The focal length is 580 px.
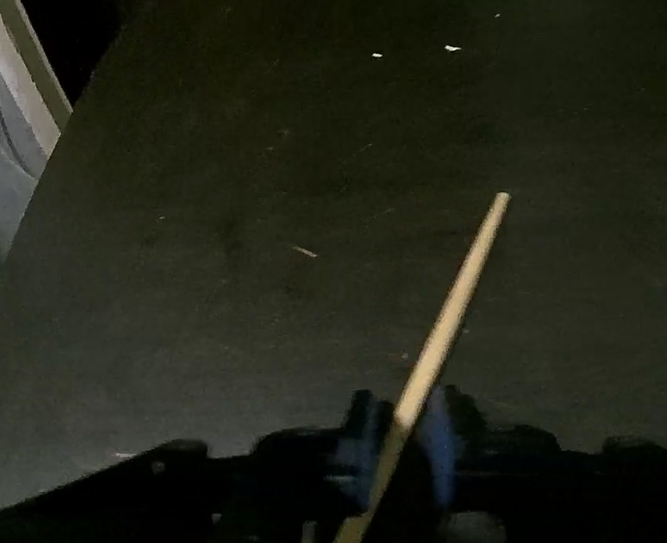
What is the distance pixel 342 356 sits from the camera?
0.187m

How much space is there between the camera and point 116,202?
242 mm

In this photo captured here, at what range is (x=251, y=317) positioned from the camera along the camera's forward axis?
0.200 m

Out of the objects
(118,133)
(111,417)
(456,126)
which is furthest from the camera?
(118,133)

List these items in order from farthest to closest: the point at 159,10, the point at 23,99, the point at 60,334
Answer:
the point at 23,99
the point at 159,10
the point at 60,334

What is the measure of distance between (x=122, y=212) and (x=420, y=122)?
0.134 m

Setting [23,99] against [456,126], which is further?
[23,99]

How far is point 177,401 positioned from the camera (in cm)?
18.5

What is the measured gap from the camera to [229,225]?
0.226 m

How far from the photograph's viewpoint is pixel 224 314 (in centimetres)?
20.3

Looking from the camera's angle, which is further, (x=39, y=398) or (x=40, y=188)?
(x=40, y=188)

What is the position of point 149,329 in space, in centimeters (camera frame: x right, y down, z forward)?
(-6.7, 2.1, 20.3)

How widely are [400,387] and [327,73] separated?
166 millimetres

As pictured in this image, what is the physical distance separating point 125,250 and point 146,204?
0.079 ft

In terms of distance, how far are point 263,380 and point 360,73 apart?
6.27 inches

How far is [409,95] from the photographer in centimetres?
25.6

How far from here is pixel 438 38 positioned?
0.917 ft

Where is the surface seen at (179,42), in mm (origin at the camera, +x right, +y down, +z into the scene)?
(-92, -131, 310)

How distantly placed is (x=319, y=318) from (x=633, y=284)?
0.366 feet

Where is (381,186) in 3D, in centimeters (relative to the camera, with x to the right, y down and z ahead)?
(1.9, -3.3, 22.6)

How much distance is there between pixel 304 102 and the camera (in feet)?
0.858

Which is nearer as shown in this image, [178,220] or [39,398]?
[39,398]
